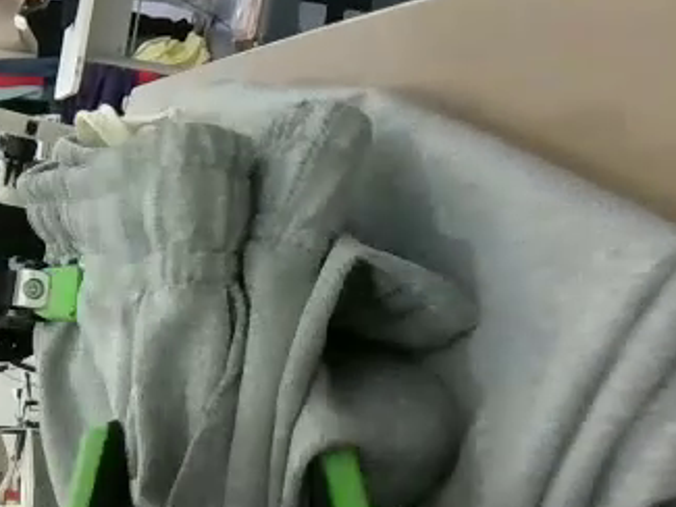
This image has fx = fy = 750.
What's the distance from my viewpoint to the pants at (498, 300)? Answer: Roughly 147 millimetres.
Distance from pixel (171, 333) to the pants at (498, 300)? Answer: Roughly 64 millimetres.
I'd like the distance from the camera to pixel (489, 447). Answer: Roughly 131 millimetres.
